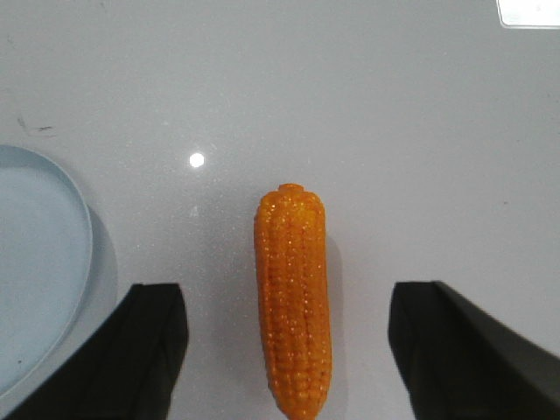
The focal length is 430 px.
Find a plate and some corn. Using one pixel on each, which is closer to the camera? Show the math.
Plate: pixel (45, 222), depth ≈ 31.5 cm
Corn: pixel (294, 319), depth ≈ 24.3 cm
Comparison: 24.3 < 31.5
Closer: corn
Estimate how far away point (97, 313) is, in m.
0.288
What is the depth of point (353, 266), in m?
0.296
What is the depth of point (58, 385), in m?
0.077
